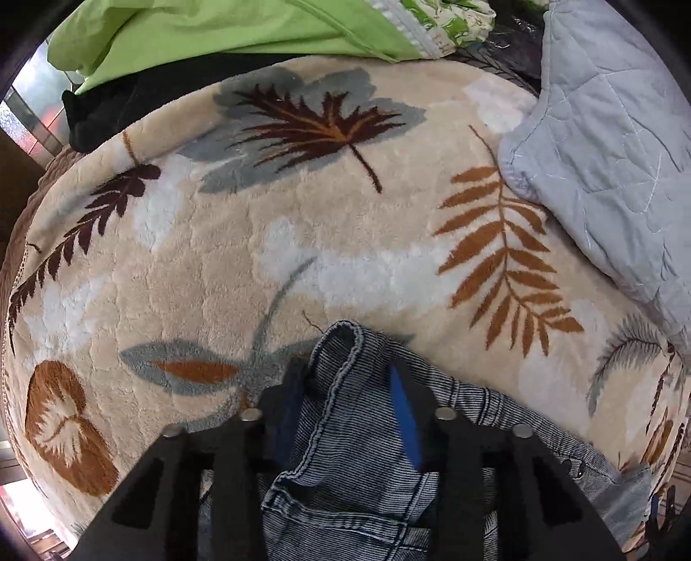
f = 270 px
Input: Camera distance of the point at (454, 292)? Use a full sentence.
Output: The z-distance from the camera to the point at (454, 292) is 15.0 cm.
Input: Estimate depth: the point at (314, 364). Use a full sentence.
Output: The picture puts the point at (314, 364) at a depth of 12.2 cm.
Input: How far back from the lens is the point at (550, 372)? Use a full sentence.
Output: Along the camera's viewing axis, the point at (550, 372) is 14.6 cm out.
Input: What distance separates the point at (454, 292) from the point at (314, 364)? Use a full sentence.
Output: The direct distance between the point at (454, 292) and the point at (314, 364) works out to 9.1 cm.
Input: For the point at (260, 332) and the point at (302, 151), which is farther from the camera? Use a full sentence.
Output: Depth comparison of the point at (260, 332) and the point at (302, 151): the farther is the point at (302, 151).
